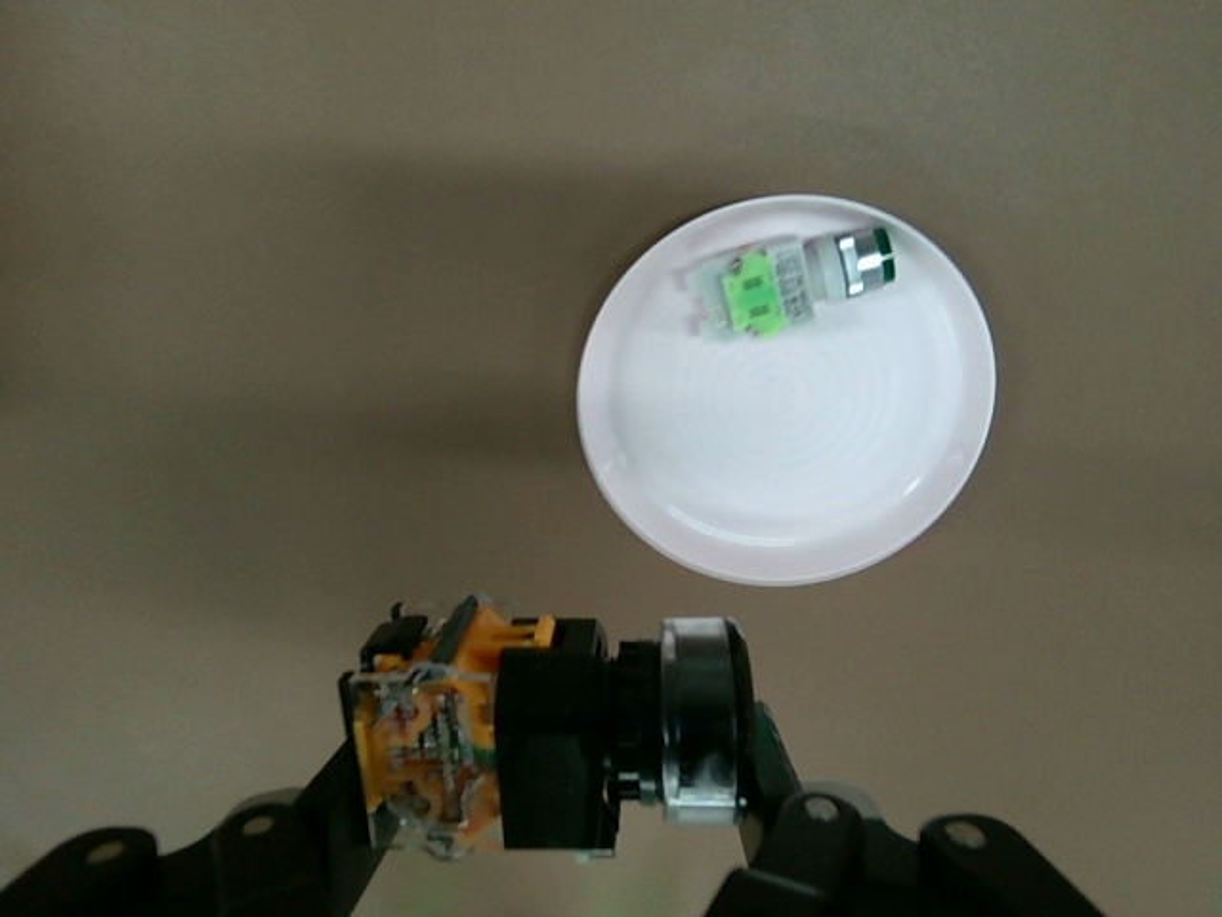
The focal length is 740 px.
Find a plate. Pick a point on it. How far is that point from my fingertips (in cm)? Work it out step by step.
Where the fingertips would meet: at (566, 730), depth ≈ 16.4 cm
Plate: at (783, 459), depth ≈ 35.9 cm
Forward = object depth − fingertip depth = 35.9 − 16.4 = 19.5 cm
Right of the fingertips ≈ 9.3 cm
Down from the fingertips ≈ -6.1 cm
Total distance = √(forward² + right² + down²) = √(19.5² + 9.3² + (-6.1)²) = 22.4 cm
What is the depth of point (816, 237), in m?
0.31
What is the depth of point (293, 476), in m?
0.40
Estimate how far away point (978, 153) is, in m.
0.30
